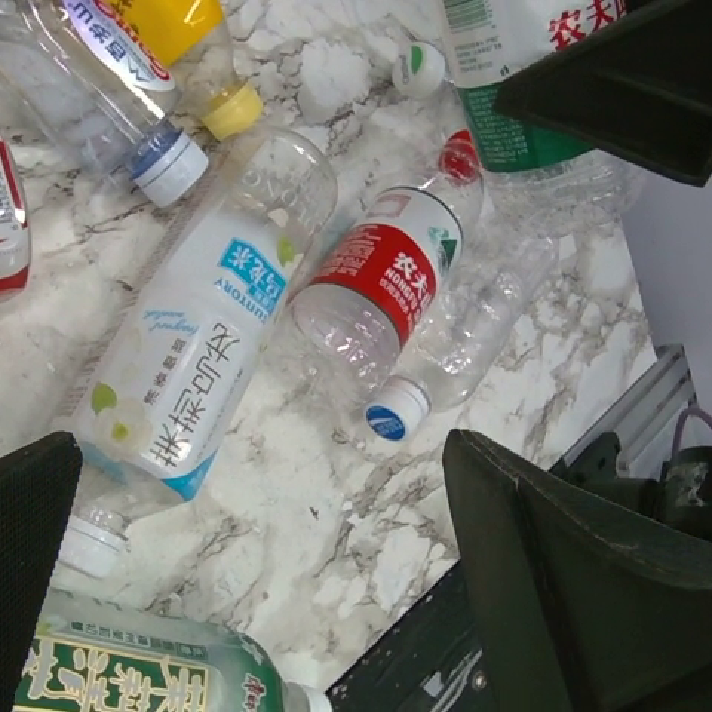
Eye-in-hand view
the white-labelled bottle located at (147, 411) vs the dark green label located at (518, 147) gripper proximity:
the white-labelled bottle
